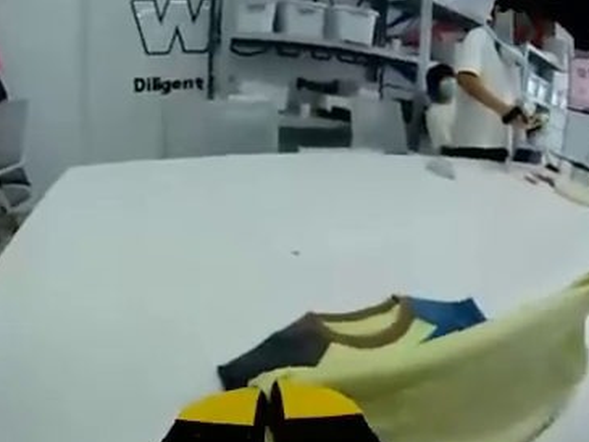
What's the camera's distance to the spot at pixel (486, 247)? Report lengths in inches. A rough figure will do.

23 in, roughly.

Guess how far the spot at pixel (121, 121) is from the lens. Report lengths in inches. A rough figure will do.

Looks like 89 in.

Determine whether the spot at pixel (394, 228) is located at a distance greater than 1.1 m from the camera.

no

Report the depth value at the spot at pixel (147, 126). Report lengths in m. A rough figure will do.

It's about 2.37 m away.

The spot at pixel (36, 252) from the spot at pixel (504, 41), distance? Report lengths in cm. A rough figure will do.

approx 199 cm

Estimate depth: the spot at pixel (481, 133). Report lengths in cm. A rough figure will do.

Looks like 143 cm.

